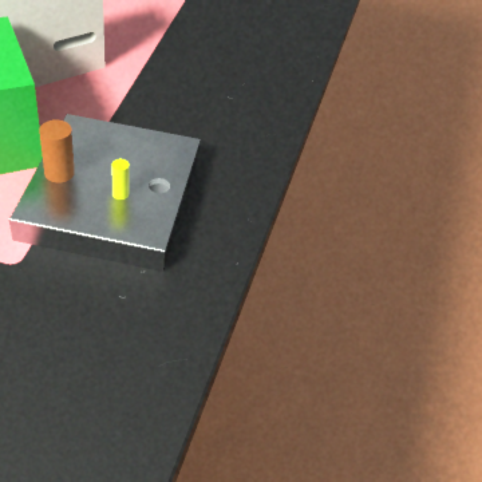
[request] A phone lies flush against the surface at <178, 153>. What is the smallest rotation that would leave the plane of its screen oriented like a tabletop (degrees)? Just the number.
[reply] 0
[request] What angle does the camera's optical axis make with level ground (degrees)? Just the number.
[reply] 47
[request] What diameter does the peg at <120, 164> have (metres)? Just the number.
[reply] 0.013
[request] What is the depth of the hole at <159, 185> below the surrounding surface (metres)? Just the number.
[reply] 0.006
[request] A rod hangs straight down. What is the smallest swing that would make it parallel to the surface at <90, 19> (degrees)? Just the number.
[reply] 0
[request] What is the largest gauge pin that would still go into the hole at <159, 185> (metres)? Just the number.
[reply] 0.018
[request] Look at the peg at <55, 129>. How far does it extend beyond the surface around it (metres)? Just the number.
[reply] 0.045
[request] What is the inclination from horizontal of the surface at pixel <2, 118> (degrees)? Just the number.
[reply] 90
